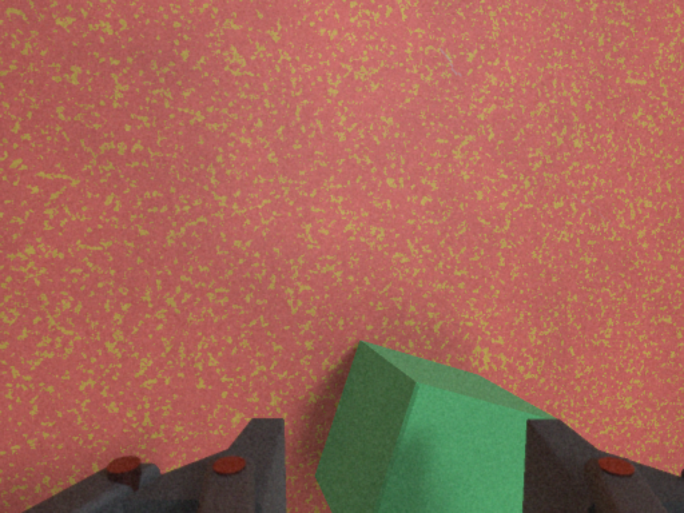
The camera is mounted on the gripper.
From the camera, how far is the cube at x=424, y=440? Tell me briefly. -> Maybe 12.1 cm.
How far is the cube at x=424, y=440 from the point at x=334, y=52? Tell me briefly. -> roughly 10.9 cm
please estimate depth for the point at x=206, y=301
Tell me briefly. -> 14.8 cm.
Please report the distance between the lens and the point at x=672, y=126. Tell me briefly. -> Roughly 18.8 cm from the viewpoint.
